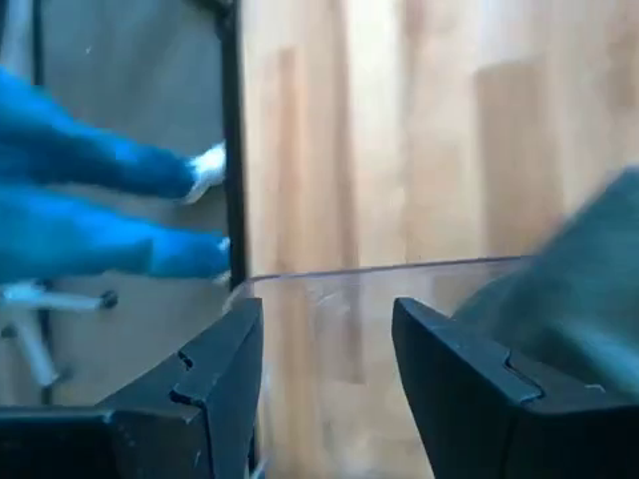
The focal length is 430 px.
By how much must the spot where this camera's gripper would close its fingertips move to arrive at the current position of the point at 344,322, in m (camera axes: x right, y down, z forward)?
(0.014, 0.043, 0.214)

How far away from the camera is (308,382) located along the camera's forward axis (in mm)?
334

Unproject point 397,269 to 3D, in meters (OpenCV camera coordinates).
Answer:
(0.055, 0.021, 0.309)

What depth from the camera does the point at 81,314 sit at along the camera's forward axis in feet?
5.28

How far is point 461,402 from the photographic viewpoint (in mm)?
74

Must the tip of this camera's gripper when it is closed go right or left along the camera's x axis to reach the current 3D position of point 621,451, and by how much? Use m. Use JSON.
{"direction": "right", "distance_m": 0.026}

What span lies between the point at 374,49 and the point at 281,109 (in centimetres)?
8.4

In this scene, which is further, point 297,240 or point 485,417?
point 297,240

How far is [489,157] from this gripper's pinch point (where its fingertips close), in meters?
0.22

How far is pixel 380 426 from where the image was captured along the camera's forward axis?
1.023 feet

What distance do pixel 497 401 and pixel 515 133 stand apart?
256mm

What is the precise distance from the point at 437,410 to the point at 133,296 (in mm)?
1586

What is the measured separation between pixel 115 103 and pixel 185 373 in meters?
1.74

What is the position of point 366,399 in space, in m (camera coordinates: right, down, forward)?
(0.034, 0.117, 0.316)

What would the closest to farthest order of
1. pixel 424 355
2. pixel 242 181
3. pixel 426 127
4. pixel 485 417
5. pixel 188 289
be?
pixel 485 417 → pixel 424 355 → pixel 426 127 → pixel 242 181 → pixel 188 289

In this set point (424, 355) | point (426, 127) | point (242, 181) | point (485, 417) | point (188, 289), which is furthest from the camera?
point (188, 289)

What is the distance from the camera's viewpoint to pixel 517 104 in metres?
0.28

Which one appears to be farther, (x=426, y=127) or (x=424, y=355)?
(x=426, y=127)

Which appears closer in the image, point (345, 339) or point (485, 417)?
point (485, 417)

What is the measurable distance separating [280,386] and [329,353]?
53 mm

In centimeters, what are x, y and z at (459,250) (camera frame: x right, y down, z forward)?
(9.3, 0.8, 29.4)

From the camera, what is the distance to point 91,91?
1.61 meters

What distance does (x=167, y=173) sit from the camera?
3.750 ft

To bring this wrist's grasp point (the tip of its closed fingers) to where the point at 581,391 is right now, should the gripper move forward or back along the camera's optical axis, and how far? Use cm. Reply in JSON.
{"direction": "back", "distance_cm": 4.6}

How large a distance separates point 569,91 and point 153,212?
1.32m

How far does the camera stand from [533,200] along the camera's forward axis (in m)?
0.28

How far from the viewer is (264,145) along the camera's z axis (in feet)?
1.16
